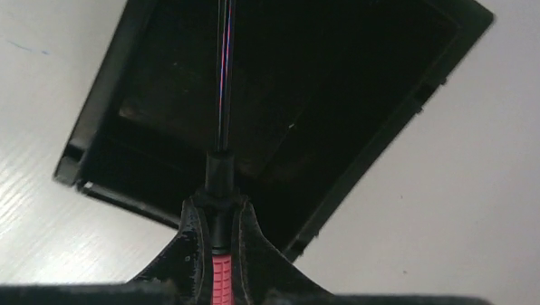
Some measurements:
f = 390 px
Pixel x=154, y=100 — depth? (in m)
Approximately 0.223 metres

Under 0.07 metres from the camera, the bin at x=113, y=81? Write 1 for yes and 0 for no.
0

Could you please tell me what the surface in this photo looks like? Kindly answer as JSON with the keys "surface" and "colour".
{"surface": "smooth, flat surface", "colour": "whitish grey"}

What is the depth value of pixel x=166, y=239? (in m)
Approximately 0.275 metres

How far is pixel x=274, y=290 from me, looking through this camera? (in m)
Approximately 0.071 metres

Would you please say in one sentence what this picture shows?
The picture shows a dark gripper around a slim tool with a red handle and a shiny shaft, above a black tray-like container on a pale surface.

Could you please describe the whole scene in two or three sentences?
A black, rectangular, tray-like container sits at an angle on a pale, smooth surface. In front of it, dark gripper fingers come up from the bottom of the view around a slender tool with a red handle, a black collar and a shiny shaft. The surface around the container is mostly bare, with a few small marks.

